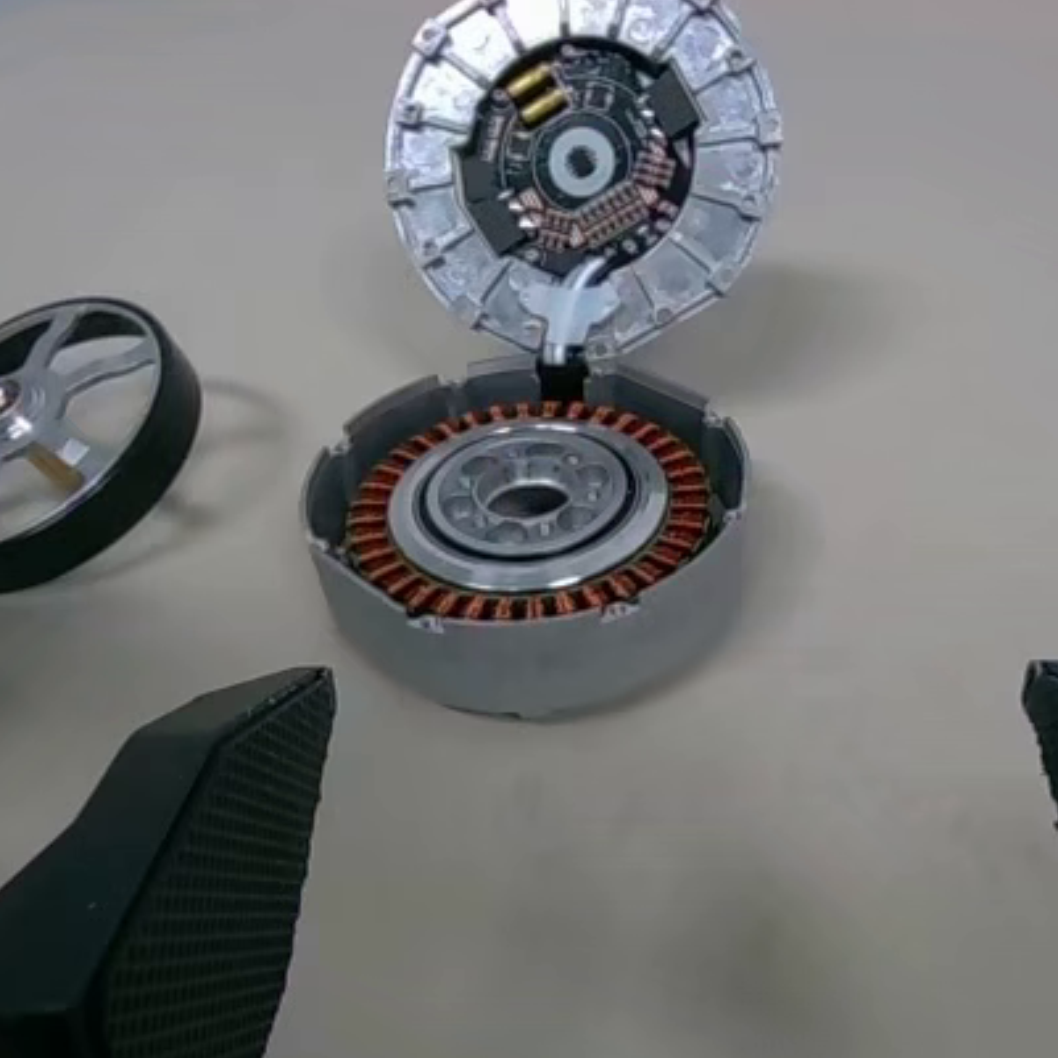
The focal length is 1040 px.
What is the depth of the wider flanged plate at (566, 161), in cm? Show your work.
Actual span ≈ 8.8 cm
Endpoints: (410, 255), (747, 53)
Apparent span = √((747 - 410)² + (255 - 53)²) = 393 px
Distance = focal length × actual span / apparent span = 1040 × 8.8 / 393 = 23.3 cm
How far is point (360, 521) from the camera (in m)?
0.21
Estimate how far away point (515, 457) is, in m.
0.22
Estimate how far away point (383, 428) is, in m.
0.23
